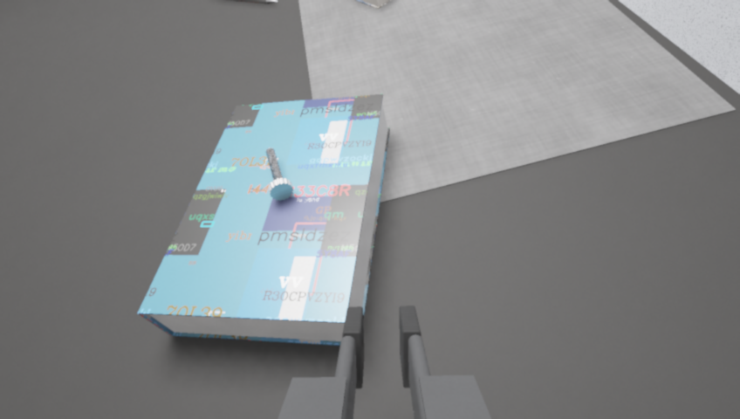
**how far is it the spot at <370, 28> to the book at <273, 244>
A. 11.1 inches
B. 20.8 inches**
A

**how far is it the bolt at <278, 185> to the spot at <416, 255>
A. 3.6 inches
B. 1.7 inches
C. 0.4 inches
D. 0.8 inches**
A

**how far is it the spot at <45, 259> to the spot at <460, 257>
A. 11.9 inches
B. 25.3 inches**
A

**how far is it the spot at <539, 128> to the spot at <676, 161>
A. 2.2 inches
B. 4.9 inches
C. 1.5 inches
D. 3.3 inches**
D

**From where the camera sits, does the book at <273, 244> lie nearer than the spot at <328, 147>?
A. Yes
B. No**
A

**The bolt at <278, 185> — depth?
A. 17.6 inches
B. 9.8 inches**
B

